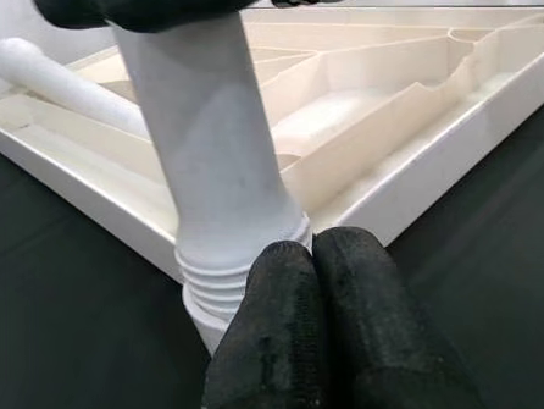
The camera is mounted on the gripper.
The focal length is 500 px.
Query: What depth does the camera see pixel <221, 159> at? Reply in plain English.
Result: Approximately 12.7 cm.
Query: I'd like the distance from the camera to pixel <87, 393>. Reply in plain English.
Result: I'd estimate 19.9 cm.
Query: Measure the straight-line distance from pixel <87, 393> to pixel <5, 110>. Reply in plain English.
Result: That's roughly 37.0 cm.
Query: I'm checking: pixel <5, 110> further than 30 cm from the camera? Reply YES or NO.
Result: YES
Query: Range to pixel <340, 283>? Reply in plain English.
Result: The depth is 7.6 cm.
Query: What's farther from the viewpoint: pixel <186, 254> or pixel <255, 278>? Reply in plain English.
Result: I'd go with pixel <186, 254>.
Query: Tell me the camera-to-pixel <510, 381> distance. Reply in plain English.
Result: Depth: 16.2 cm.
